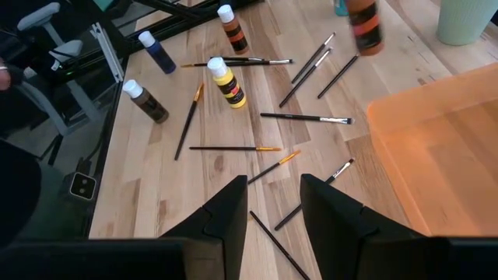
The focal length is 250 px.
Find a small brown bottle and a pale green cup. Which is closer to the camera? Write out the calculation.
Small brown bottle: pixel (138, 93), depth ≈ 44.9 cm
Pale green cup: pixel (465, 15), depth ≈ 34.5 cm
Comparison: 34.5 < 44.9
Answer: pale green cup
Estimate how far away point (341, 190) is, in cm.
33.1
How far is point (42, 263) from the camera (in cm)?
3.6
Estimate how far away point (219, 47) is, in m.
0.592
